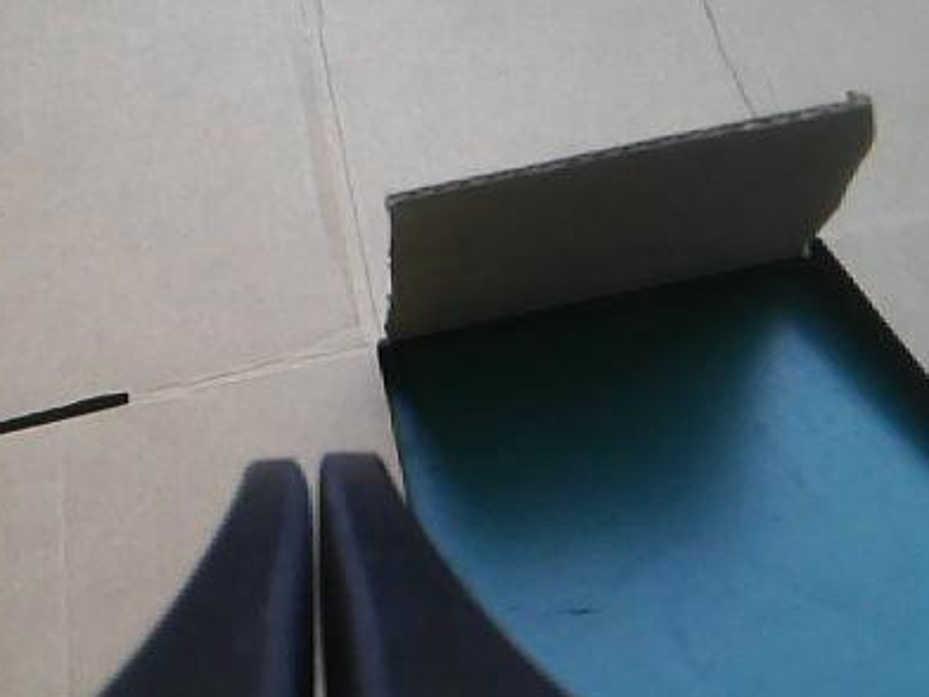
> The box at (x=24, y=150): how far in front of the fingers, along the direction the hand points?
around 22.0 centimeters
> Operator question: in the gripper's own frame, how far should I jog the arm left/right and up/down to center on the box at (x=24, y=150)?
left: 7.7 centimeters; down: 2.4 centimeters
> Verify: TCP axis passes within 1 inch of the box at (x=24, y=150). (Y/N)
N
